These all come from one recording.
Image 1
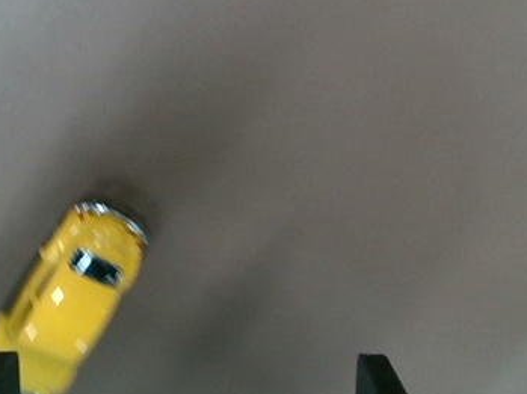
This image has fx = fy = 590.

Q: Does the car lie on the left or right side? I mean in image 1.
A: left
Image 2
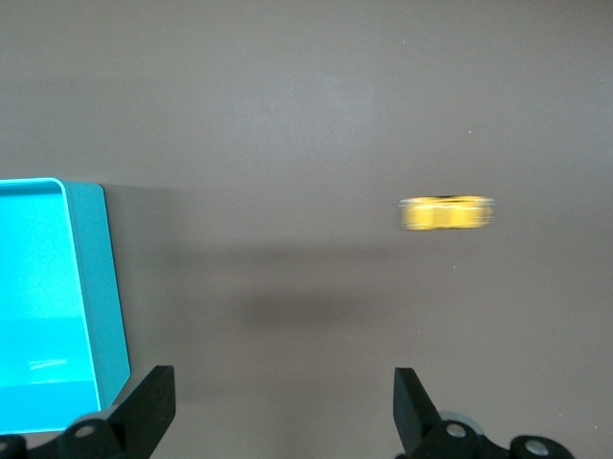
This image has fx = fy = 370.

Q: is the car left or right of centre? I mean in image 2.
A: right
